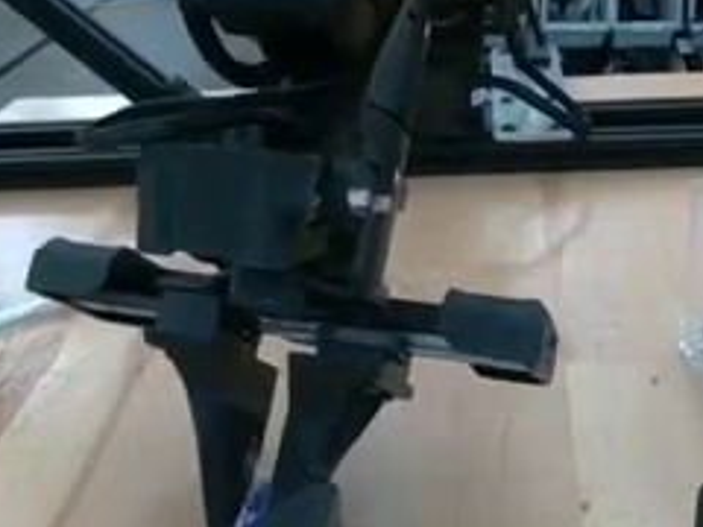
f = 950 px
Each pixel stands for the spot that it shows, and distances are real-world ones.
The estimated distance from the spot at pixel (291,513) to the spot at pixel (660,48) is 2199 mm.
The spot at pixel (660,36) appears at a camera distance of 2099 mm.
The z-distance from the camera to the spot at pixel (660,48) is 2118 mm.
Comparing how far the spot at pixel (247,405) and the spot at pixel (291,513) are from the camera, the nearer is the spot at pixel (291,513).
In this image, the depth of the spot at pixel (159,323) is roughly 321 mm.
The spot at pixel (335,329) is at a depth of 305 mm.
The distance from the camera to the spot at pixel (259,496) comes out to 331 mm.
